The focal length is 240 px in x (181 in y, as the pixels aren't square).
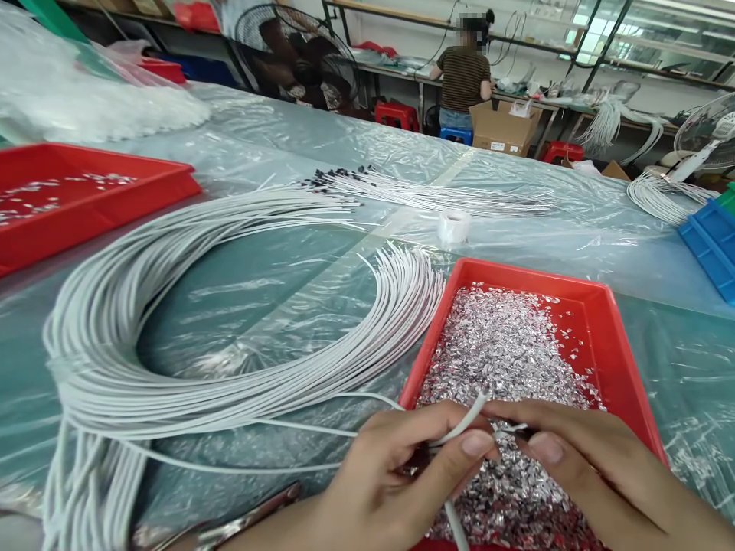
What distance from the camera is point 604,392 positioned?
0.677 ft

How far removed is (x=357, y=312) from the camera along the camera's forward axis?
37.2 centimetres

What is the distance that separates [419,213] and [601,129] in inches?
84.32

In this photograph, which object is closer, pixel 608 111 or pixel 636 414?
pixel 636 414

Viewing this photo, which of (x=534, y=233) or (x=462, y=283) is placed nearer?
(x=462, y=283)

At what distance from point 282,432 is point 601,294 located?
438 millimetres

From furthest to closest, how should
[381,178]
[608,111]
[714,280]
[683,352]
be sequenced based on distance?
[608,111] > [381,178] > [714,280] > [683,352]

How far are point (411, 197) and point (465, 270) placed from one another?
13.27 inches

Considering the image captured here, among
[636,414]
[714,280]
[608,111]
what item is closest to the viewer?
[636,414]

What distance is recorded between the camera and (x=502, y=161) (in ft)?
2.43

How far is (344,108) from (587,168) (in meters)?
2.94

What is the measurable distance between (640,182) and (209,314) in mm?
1132

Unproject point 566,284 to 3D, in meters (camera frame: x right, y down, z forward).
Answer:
(0.298, 0.018, 0.295)

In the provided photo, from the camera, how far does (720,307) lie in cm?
23.0

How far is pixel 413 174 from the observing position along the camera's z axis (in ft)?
2.25

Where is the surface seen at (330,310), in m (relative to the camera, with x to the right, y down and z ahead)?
(-0.045, 0.063, 0.382)

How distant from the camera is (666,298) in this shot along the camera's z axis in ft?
0.88

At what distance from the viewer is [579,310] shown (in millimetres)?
296

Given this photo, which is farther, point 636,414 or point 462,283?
point 462,283

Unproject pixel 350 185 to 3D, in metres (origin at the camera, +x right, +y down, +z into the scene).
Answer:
(-0.033, -0.278, 0.627)

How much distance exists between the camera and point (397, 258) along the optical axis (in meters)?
0.43

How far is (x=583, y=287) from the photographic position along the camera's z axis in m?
0.28

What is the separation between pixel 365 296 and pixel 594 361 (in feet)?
1.15
